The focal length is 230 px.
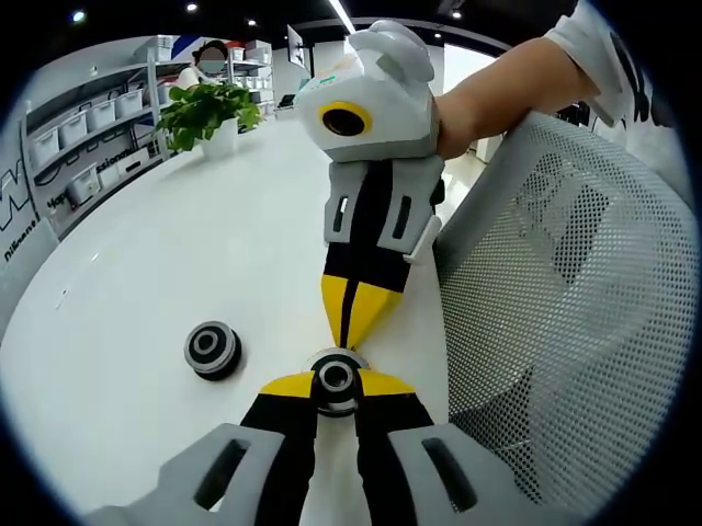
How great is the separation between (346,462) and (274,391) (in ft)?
0.219

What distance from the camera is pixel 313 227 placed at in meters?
0.273

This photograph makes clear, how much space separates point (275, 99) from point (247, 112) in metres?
4.402

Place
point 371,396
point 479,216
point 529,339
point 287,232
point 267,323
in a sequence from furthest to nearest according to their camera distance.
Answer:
1. point 287,232
2. point 479,216
3. point 267,323
4. point 529,339
5. point 371,396

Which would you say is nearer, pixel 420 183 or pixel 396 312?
pixel 420 183

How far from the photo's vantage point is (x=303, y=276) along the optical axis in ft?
0.693

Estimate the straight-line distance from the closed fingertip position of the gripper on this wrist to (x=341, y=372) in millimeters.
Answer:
14

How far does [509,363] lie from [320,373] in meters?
0.129

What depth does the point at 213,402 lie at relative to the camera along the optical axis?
0.389 ft

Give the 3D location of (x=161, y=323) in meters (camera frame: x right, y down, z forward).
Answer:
(-0.174, 0.053, 0.162)

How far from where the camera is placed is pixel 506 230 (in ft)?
0.567

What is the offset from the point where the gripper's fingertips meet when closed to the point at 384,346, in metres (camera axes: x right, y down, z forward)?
(0.023, -0.001, 0.042)

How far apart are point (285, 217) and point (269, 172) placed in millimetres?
218

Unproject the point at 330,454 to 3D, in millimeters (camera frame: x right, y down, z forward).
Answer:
(-10, 108, 102)

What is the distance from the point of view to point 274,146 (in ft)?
2.178

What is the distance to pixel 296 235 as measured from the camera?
0.861 ft

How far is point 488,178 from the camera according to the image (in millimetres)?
191

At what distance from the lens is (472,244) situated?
0.695 ft

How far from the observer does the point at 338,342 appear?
144 mm

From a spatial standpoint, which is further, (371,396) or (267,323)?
(267,323)

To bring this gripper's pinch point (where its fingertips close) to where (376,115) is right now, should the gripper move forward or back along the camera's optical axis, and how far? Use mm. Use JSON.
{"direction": "back", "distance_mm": 19}

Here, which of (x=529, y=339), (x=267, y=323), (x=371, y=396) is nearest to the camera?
(x=371, y=396)

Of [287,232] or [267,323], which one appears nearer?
[267,323]

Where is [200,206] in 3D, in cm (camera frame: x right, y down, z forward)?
(-26.1, -10.7, 34.2)

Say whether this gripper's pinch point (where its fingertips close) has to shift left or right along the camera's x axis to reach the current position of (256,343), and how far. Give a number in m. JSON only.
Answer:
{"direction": "left", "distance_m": 0.072}

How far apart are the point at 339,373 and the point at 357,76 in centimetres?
15.7

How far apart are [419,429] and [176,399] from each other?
16.4 cm
